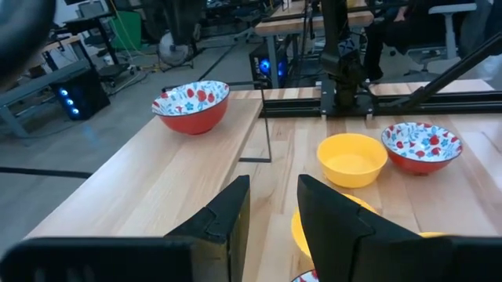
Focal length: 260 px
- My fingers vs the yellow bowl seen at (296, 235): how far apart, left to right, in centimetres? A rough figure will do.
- Something like 5cm to the right.
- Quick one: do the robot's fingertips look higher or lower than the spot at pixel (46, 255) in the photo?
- The robot's fingertips are higher in the photo.
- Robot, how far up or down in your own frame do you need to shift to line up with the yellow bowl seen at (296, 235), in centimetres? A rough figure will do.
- Should be 18cm down.
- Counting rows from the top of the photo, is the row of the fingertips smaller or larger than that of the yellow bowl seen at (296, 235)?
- The row number is smaller for the fingertips.
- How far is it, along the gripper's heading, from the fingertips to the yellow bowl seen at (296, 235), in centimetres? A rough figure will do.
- It's 18cm.
